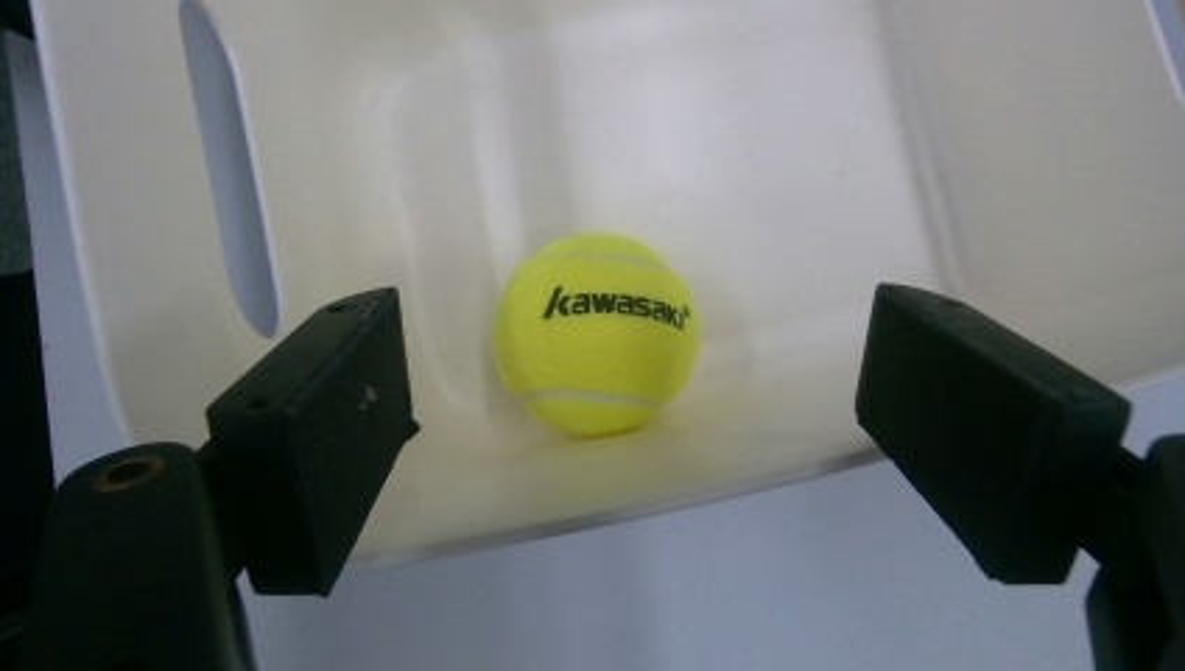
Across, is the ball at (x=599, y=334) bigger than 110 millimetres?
no
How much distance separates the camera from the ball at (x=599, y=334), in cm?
Estimated at 17.6 centimetres.
